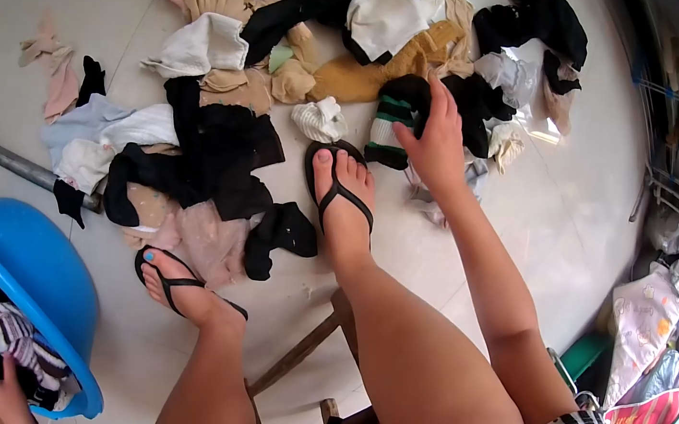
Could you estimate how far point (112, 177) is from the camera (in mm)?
265

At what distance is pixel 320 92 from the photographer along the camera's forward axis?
36.6cm

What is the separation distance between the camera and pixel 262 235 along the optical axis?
41.8 centimetres

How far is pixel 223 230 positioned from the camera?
0.399 meters

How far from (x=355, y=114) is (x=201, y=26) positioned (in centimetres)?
25.0

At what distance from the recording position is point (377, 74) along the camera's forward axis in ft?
1.255

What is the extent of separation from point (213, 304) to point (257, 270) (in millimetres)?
97

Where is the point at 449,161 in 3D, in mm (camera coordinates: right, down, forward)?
(131, -60, 329)

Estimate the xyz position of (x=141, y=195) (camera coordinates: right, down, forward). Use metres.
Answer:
(-0.244, -0.023, 0.306)

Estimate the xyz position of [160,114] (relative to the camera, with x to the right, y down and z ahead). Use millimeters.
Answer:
(-218, -126, 305)

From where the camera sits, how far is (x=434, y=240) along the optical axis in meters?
0.562

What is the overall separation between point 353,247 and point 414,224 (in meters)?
0.163

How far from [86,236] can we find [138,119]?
0.849 feet

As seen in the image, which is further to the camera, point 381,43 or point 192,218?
point 192,218

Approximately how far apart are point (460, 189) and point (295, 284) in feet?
1.108

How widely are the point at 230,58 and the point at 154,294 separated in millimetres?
396

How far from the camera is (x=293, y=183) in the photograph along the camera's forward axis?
440 mm

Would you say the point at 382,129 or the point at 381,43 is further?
the point at 382,129

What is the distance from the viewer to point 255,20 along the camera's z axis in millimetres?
291

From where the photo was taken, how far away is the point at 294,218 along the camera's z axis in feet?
1.420
